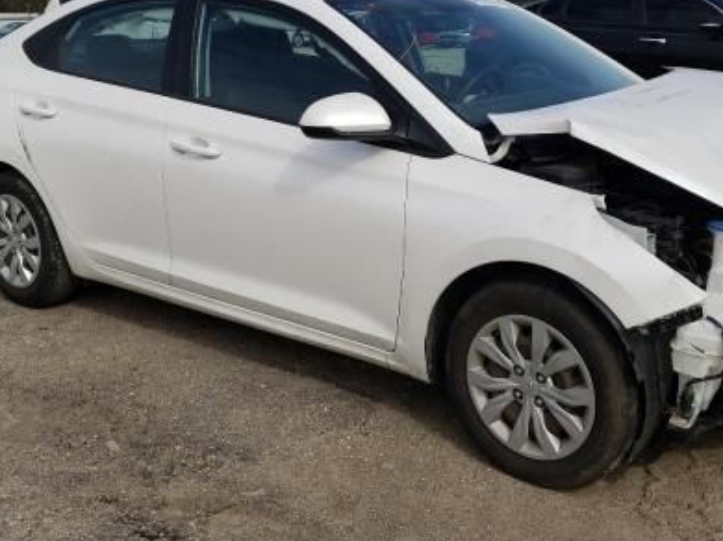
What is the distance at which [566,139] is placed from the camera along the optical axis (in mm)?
3433

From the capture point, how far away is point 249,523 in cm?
325

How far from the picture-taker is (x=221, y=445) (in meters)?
3.78

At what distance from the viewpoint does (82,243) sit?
4.74 metres

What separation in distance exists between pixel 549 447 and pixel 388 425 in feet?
2.60

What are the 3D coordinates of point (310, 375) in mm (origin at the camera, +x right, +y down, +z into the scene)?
(-224, 464, 4358)

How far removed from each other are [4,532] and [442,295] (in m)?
1.63

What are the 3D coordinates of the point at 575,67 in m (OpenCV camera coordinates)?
(0.96, -0.91, 4.26)

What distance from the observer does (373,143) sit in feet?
11.6

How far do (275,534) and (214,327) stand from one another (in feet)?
6.28

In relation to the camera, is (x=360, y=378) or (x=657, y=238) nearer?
(x=657, y=238)

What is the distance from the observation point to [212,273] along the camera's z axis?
4.18 m

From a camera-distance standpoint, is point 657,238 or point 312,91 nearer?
point 657,238

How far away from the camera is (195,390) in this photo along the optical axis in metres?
4.26

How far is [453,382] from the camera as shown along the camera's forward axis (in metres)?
3.53

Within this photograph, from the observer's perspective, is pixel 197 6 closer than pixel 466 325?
No

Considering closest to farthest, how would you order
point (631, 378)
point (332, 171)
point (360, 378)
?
point (631, 378)
point (332, 171)
point (360, 378)

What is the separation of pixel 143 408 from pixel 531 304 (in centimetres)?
179

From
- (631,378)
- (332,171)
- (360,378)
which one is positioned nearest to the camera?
(631,378)

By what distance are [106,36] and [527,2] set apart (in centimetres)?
877

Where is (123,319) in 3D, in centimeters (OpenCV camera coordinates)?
(-122, 25, 509)

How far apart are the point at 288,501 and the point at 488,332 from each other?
35.2 inches

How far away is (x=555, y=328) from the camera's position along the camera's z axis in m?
3.18
